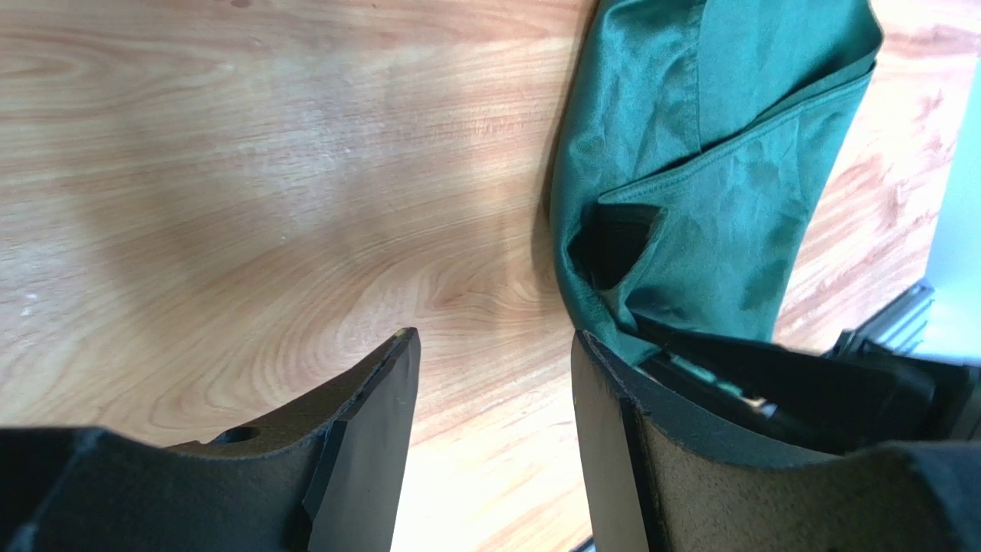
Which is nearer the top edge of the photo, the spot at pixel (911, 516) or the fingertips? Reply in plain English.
The fingertips are closer to the top edge than the spot at pixel (911, 516).
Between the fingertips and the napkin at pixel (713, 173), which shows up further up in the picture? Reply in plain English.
The napkin at pixel (713, 173) is further up in the picture.
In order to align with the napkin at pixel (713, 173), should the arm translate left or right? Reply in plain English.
In the photo, the napkin at pixel (713, 173) is found to the right of the gripper.
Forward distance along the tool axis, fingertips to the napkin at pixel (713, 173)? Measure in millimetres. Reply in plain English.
Measured along the approach axis, the fingertips are short of the napkin at pixel (713, 173) by 136 mm.
